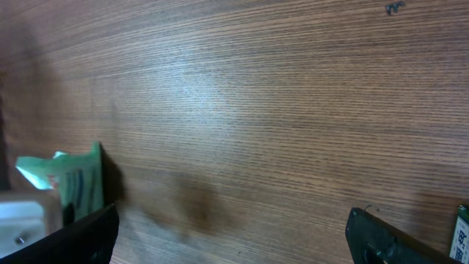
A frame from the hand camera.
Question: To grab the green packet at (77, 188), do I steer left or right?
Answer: left

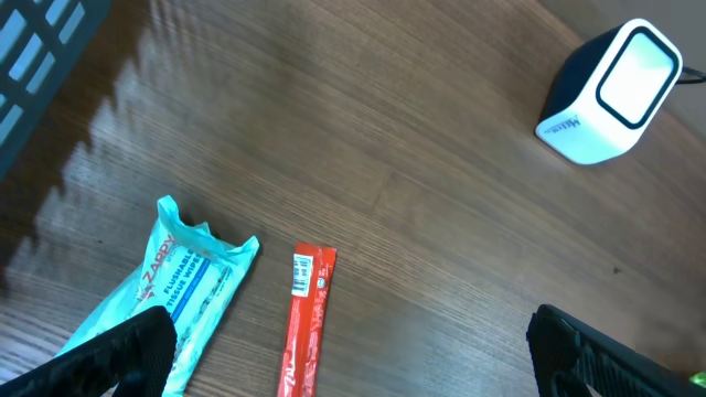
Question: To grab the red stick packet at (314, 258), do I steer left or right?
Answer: left

